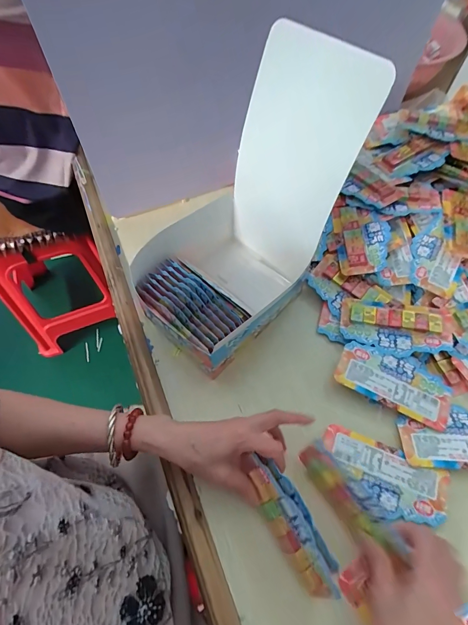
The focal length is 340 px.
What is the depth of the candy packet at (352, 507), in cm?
37.1
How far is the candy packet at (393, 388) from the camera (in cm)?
45.0
